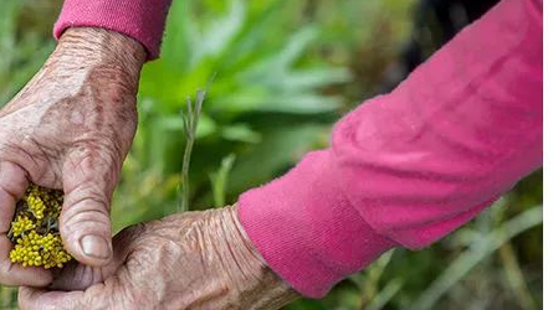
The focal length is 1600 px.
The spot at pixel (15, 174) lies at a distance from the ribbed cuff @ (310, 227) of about 18.9 cm.
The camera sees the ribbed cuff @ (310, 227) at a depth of 100.4 cm.
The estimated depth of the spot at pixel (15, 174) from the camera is 101.6 cm.
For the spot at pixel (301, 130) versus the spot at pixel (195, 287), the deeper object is the spot at pixel (301, 130).
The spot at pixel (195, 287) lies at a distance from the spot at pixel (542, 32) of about 26.9 cm.
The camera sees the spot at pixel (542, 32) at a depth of 97.2 cm.
